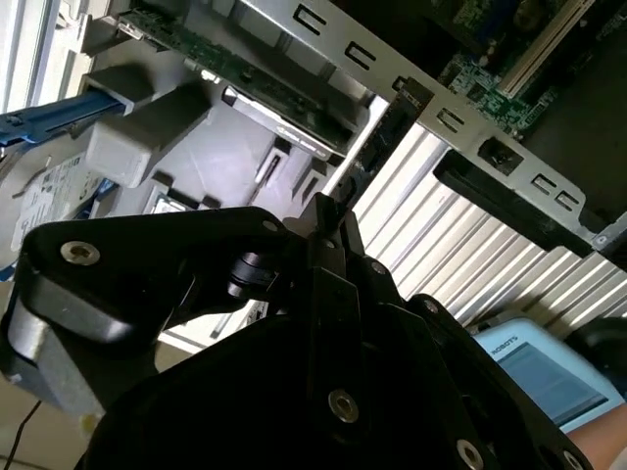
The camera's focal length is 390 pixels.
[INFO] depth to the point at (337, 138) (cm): 26.9
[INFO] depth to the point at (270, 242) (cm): 10.9
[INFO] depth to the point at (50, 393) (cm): 7.4
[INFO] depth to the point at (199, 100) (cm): 30.5
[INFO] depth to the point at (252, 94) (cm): 23.8
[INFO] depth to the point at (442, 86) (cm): 14.9
